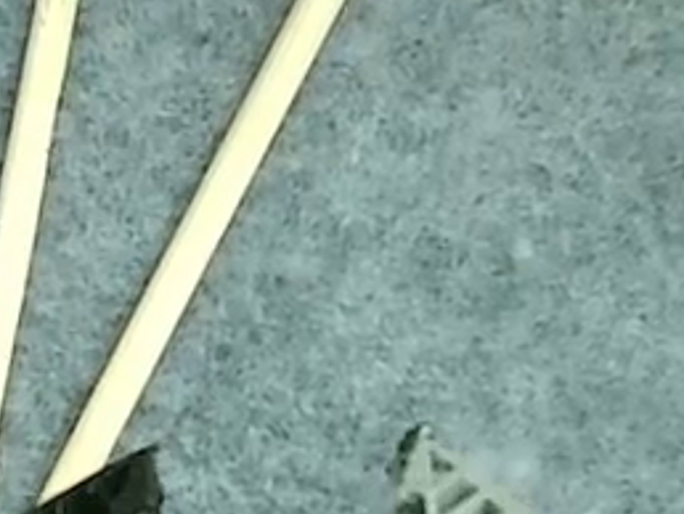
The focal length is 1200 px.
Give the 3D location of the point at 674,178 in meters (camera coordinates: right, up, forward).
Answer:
(0.043, 0.010, 0.166)

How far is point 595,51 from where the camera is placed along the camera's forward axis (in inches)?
6.45

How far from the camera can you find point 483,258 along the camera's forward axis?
16.2 cm

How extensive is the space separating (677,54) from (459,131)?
1.18 inches

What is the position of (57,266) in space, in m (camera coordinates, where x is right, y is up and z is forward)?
(-0.037, -0.001, 0.153)

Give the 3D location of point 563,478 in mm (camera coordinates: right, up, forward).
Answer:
(29, -29, 165)

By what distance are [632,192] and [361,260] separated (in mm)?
37

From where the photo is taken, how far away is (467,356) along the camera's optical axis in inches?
6.37

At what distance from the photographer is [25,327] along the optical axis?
152 mm

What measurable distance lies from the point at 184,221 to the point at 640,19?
6.5 centimetres

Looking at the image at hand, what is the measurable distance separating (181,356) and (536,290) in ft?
0.15

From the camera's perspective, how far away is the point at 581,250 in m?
0.16

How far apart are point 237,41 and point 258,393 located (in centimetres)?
4.6

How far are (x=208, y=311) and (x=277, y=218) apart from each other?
1.5 cm

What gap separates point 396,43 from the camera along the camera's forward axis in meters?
0.16

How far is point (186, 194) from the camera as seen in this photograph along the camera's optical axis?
155mm

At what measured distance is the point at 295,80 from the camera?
15.4cm

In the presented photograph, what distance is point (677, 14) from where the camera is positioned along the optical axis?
0.17m
